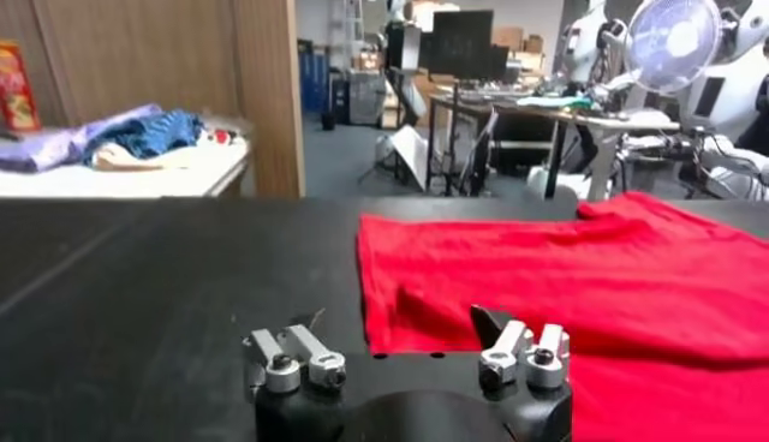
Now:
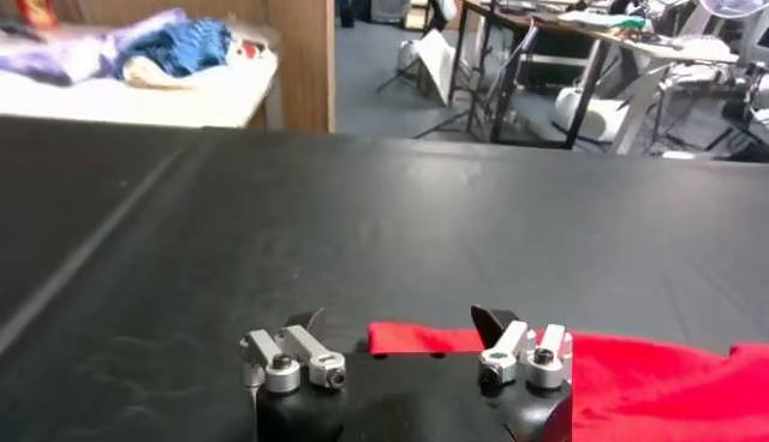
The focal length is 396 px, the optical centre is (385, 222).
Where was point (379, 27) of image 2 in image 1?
[357, 128]
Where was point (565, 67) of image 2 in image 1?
[532, 151]
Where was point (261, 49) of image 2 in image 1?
[232, 136]
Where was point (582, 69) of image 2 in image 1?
[547, 151]
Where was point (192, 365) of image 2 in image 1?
[93, 418]
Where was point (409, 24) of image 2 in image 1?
[384, 124]
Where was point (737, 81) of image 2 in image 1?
[683, 144]
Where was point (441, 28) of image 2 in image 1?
[413, 124]
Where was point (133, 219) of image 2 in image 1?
[67, 277]
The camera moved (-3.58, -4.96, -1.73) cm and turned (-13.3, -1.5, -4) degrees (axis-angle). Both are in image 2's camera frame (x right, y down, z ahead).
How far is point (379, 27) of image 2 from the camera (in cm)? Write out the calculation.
In image 1: (357, 128)
Lens distortion: small
With the camera's turn undone = (357, 128) rotated by (13.3, 1.5, 4) degrees = (376, 22)
Parallax in y = 22 - 27 = -5 px, too small to triangulate
Depth by eye ≈ 537.3 cm
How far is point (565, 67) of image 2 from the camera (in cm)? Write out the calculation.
In image 1: (532, 151)
Lens distortion: small
With the camera's turn undone = (532, 151) rotated by (13.3, 1.5, 4) degrees = (563, 61)
Parallax in y = 61 - 67 = -6 px, too small to triangulate
Depth by eye ≈ 357.5 cm
